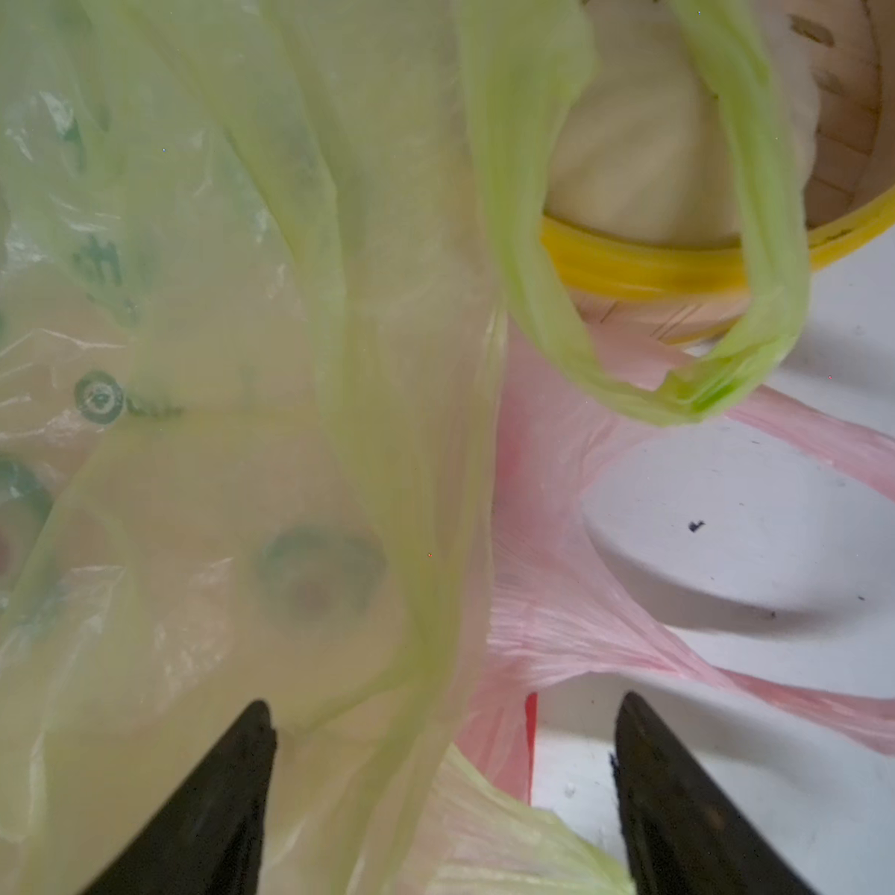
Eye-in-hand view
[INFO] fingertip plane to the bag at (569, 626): 0.05 meters
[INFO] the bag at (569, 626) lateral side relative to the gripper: right
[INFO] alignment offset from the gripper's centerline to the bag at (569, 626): 0.04 meters right and 0.03 meters down
